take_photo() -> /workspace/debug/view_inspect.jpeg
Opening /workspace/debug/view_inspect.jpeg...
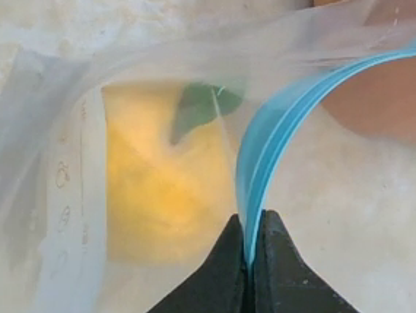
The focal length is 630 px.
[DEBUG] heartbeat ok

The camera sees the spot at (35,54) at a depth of 357 mm.
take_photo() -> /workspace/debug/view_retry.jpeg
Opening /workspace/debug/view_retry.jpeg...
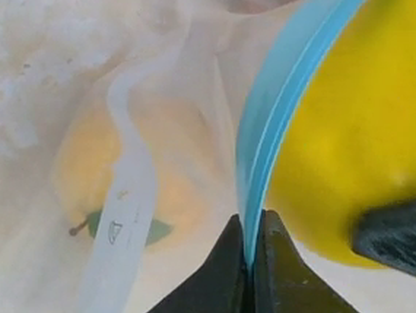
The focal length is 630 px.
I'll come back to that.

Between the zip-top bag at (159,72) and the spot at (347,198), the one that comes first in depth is the spot at (347,198).
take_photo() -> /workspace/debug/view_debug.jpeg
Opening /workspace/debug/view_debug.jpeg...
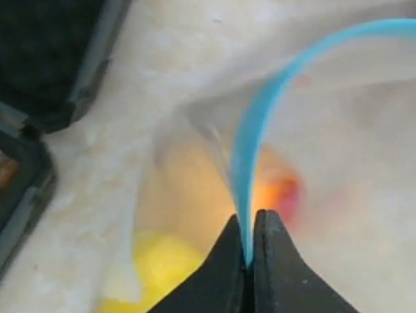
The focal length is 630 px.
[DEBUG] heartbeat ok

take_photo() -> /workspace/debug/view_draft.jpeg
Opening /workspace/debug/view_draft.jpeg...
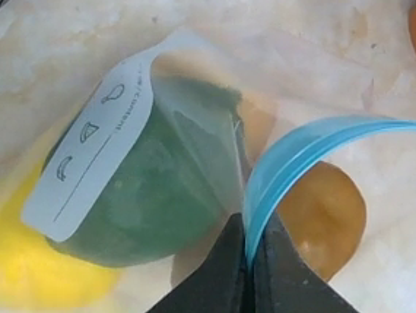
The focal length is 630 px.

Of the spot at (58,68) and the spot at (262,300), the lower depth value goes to the spot at (262,300).
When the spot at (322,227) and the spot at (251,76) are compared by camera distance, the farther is the spot at (251,76).
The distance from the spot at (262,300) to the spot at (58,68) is 267 mm.
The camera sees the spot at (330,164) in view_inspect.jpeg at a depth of 413 mm.
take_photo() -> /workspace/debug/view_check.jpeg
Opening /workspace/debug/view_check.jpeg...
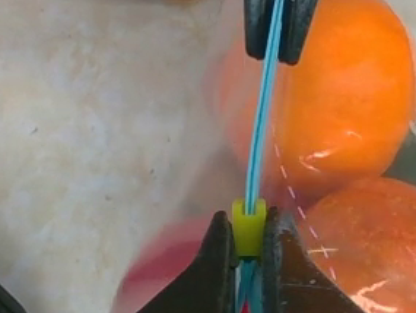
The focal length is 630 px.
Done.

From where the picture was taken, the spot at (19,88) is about 426 mm away.
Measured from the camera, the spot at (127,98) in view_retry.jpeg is 346 mm away.
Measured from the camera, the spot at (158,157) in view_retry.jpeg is 341 mm away.
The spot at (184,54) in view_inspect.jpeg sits 349 mm from the camera.
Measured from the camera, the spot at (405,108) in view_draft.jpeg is 411 mm away.
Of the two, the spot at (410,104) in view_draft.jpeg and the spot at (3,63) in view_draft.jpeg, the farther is the spot at (410,104) in view_draft.jpeg.
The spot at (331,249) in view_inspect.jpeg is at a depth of 397 mm.
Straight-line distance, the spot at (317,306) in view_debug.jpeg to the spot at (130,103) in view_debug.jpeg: 379 mm.
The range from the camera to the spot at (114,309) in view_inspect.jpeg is 322 mm.
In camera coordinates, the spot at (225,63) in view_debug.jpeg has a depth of 470 mm.
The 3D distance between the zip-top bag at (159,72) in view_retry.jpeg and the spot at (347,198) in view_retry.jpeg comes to 224 mm.
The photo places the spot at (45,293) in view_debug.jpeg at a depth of 422 mm.
